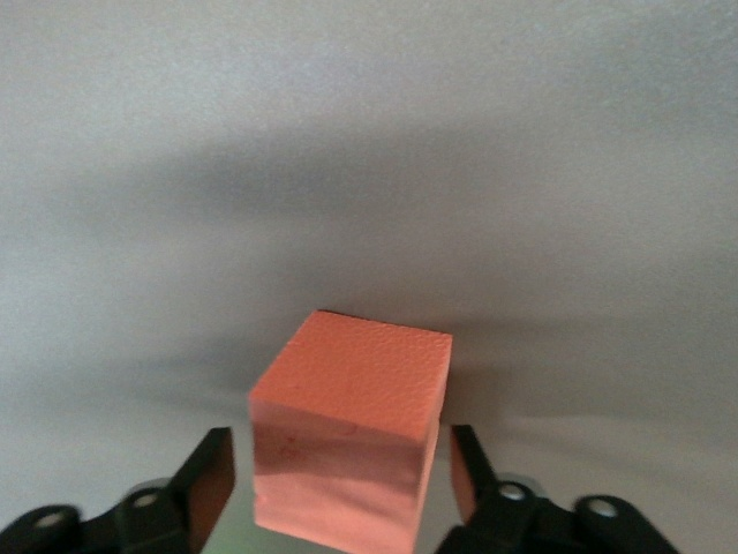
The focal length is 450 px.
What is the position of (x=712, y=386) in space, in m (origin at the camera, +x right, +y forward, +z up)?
(0.121, 0.157, -0.038)

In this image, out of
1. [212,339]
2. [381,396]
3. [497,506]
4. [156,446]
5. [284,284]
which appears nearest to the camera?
[497,506]

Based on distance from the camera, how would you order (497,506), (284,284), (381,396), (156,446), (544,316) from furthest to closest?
1. (156,446)
2. (284,284)
3. (544,316)
4. (381,396)
5. (497,506)

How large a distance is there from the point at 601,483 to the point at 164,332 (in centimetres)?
21.3

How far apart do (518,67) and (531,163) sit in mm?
30

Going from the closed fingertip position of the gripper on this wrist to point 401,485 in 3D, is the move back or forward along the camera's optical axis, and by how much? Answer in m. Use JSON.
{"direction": "back", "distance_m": 0.029}

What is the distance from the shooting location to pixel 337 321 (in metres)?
0.176

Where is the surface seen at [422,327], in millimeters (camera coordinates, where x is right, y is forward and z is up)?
(20, 178, -19)

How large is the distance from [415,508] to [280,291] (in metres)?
0.102

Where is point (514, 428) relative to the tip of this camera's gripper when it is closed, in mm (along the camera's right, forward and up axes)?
(71, 23, -3)

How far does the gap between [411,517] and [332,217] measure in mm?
108

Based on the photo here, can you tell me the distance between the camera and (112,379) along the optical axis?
0.246 metres

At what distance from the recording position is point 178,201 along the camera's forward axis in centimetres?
19.1

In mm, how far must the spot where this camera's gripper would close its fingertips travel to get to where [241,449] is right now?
97

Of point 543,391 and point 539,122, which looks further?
point 543,391

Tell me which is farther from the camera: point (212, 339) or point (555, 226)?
point (212, 339)

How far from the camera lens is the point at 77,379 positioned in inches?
9.95

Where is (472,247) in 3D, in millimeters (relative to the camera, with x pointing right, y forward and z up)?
(37, 164, 11)

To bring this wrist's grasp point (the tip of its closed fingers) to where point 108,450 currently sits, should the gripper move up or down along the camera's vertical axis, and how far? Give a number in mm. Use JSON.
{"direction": "down", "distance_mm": 46}

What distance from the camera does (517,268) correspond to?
0.162 metres

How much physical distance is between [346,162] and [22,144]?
154 mm

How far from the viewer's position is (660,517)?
181 mm

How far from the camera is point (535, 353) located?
6.78 inches

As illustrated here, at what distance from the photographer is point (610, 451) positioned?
17.9 centimetres

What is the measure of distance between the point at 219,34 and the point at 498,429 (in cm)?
18.8

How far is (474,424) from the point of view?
0.625 feet

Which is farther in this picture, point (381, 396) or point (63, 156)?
point (63, 156)
